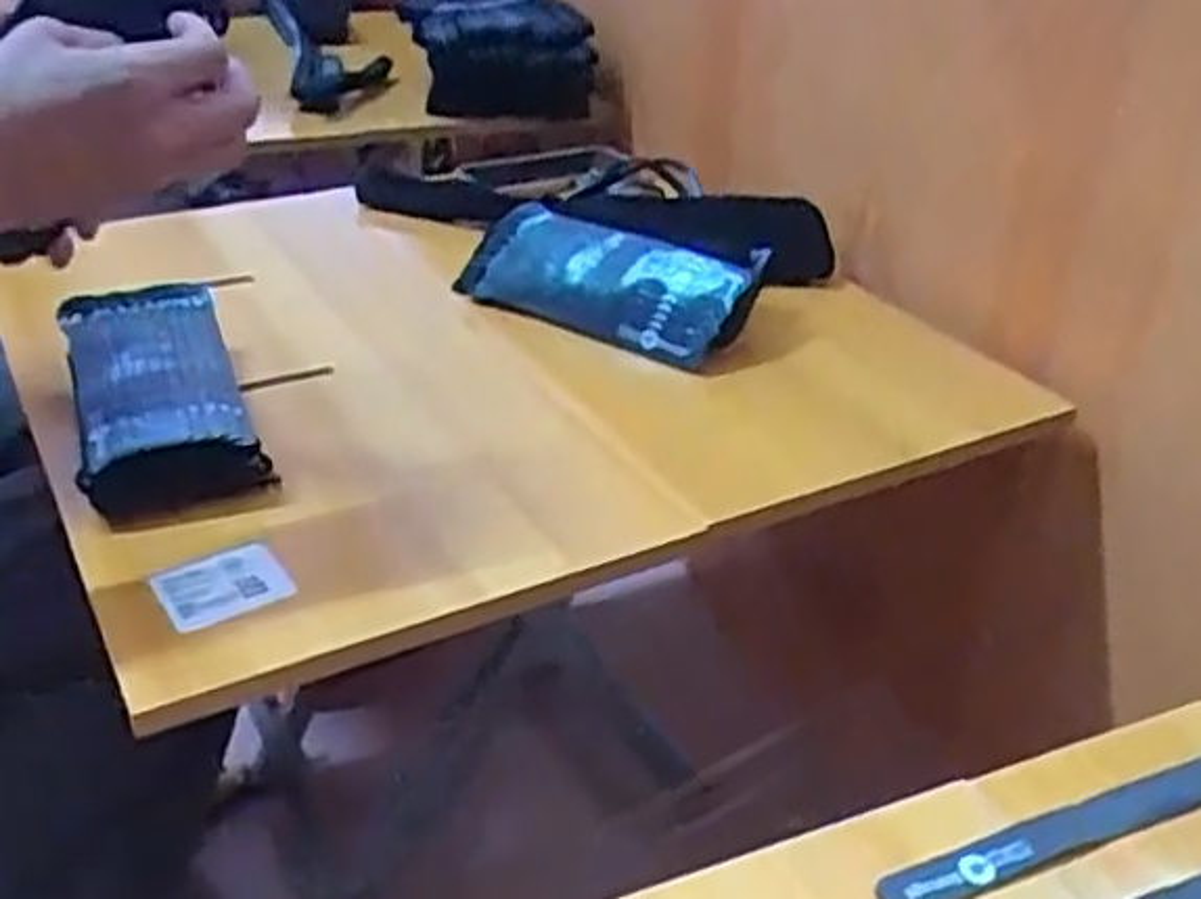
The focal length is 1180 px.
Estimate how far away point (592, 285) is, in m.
0.820
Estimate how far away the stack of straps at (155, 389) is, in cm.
70.4
